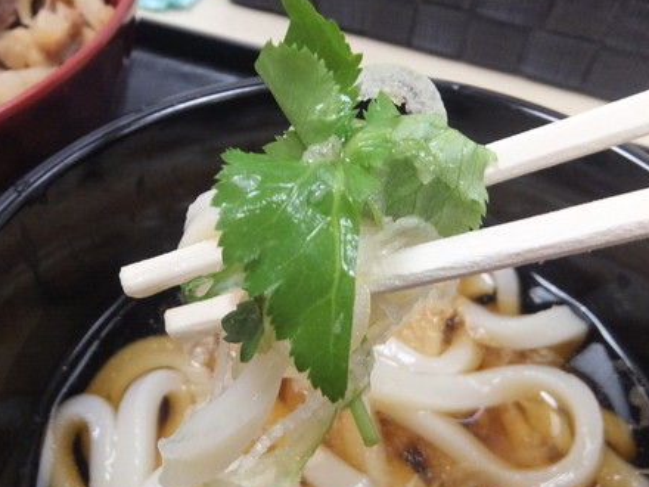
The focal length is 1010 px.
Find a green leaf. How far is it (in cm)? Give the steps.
Pixel: (298, 251)
Edges: (272, 157), (337, 399)
Size in the image = √((337 - 272)² + (399 - 157)²) = 251 px
Real size ≈ 4.1 cm
Distance from the camera = focal length · real size / size in the image = 1010 · 4.1 / 251 = 16.5 cm
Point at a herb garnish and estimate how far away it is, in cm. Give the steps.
Pixel: (329, 192)
Edges: (297, 366), (359, 56)
Size in the image = √((359 - 297)² + (366 - 56)²) = 316 px
Real size ≈ 5.3 cm
Distance from the camera = focal length · real size / size in the image = 1010 · 5.3 / 316 = 16.9 cm
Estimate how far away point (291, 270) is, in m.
0.16
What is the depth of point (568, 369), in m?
0.23
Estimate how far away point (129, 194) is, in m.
0.24
